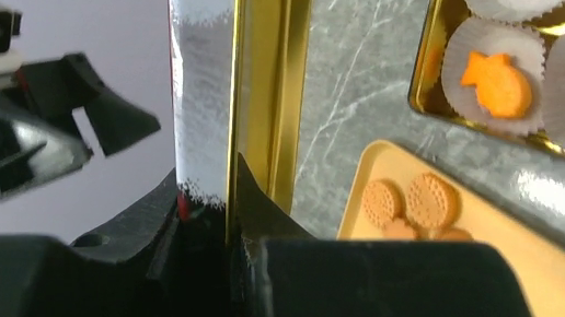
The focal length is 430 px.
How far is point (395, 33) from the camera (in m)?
0.43
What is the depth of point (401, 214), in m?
0.41
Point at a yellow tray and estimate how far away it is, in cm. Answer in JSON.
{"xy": [541, 265], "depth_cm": 29.8}
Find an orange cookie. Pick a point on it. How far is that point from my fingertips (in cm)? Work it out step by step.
Where the fingertips would meet: at (214, 160), depth ≈ 14.9 cm
Orange cookie: at (431, 197), depth ≈ 37.0 cm
Forward = object depth - fingertip depth = 37.0 - 14.9 = 22.1 cm
Right of the fingertips ≈ 18.0 cm
Down from the fingertips ≈ 6.0 cm
Total distance = √(forward² + right² + down²) = √(22.1² + 18.0² + 6.0²) = 29.1 cm
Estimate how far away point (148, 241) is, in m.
0.07
